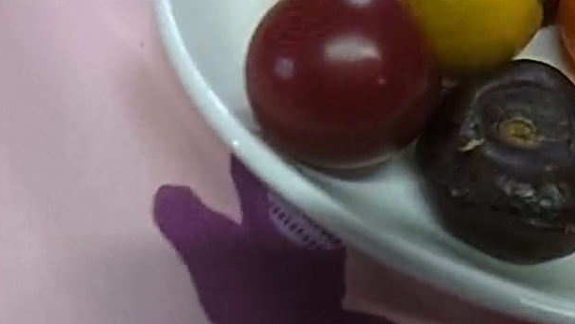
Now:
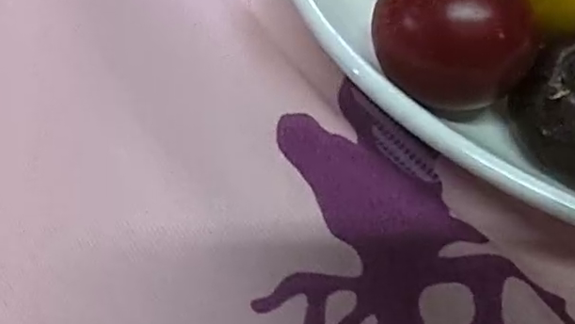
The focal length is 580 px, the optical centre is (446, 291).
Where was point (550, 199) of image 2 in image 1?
[461, 275]
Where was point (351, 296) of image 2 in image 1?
out of view
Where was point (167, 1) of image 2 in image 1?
[57, 51]
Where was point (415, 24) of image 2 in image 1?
[288, 72]
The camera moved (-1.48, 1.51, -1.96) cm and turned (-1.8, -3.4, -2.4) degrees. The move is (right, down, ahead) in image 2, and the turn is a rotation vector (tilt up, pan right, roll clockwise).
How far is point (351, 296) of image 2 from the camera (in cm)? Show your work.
In image 1: out of view, so can't triangulate
Estimated depth ~ 14.6 cm
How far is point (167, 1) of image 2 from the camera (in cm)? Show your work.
In image 1: (57, 51)
Lens distortion: too large to triangulate
Estimated depth ~ 16.4 cm
